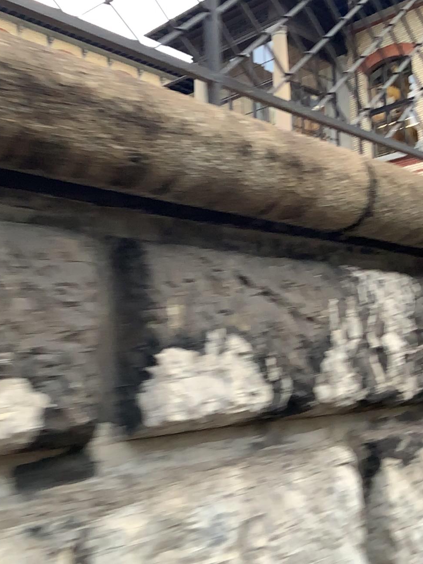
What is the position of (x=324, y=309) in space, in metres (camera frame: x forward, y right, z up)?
(1.60, 0.26, -0.06)

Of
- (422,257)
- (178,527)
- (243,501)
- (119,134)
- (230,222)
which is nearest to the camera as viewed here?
(119,134)

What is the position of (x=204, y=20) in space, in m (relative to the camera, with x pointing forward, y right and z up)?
(1.56, -0.02, 0.60)

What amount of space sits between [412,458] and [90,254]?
3.50ft

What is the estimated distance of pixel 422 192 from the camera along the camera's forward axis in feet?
5.75

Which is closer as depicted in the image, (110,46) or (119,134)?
(119,134)

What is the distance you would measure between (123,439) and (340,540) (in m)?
0.57

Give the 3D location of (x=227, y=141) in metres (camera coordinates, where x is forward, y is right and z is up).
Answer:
(1.21, 0.03, 0.25)

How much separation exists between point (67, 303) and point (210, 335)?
32cm

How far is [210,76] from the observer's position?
1.54m

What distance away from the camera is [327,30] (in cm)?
198

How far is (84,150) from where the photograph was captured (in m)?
1.02

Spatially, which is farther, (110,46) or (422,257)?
(422,257)

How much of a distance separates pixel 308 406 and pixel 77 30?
3.00 ft

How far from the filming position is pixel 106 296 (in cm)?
117

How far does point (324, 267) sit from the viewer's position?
5.44 feet

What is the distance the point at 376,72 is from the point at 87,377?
1514 millimetres

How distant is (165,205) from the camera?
137 centimetres

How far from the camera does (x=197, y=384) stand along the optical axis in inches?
49.7

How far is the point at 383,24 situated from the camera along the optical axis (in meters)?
2.22

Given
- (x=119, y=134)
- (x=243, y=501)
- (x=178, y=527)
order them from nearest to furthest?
1. (x=119, y=134)
2. (x=178, y=527)
3. (x=243, y=501)

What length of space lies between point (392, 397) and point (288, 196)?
734 millimetres
